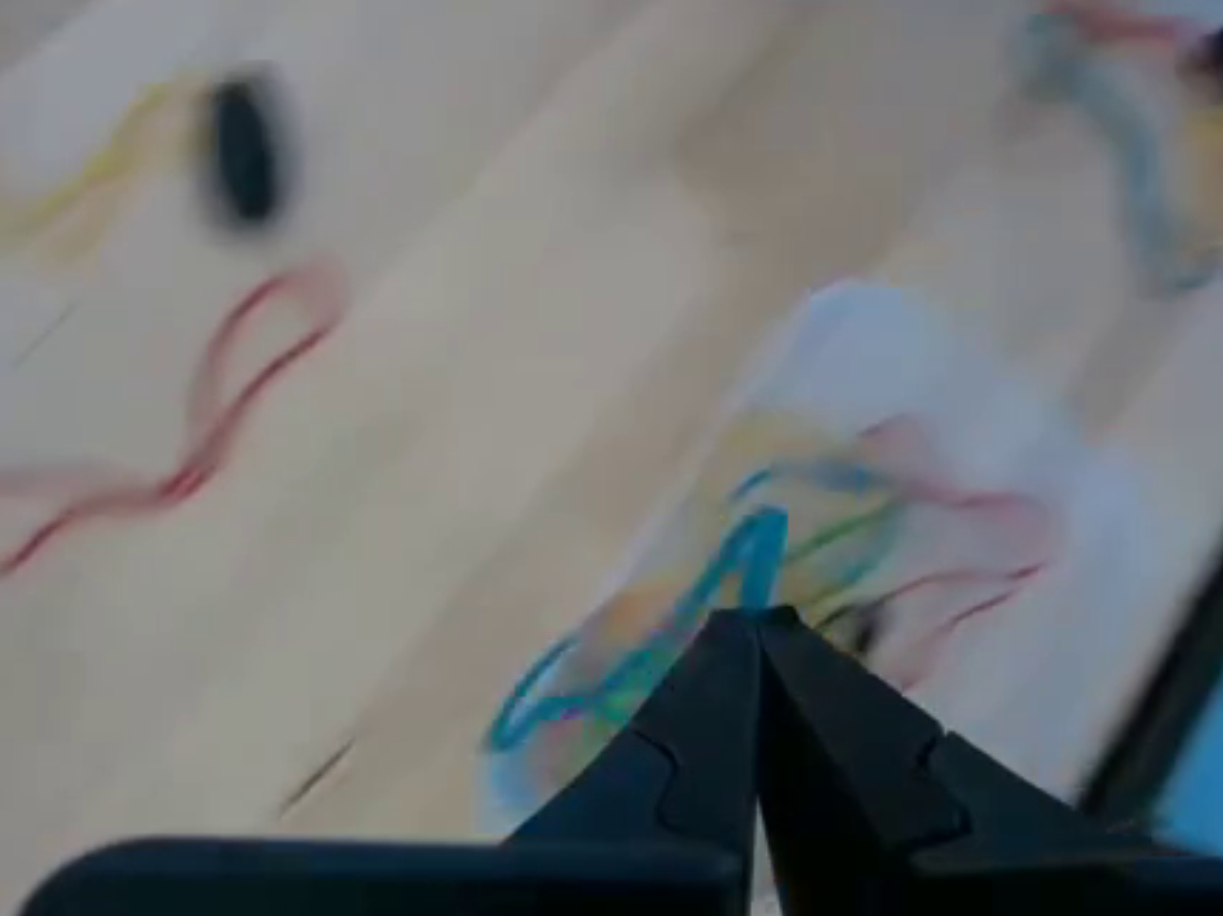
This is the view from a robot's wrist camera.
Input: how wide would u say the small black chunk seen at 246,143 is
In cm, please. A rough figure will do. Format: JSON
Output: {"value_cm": 2}
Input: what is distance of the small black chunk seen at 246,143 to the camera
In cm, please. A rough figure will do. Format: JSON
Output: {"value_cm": 33}
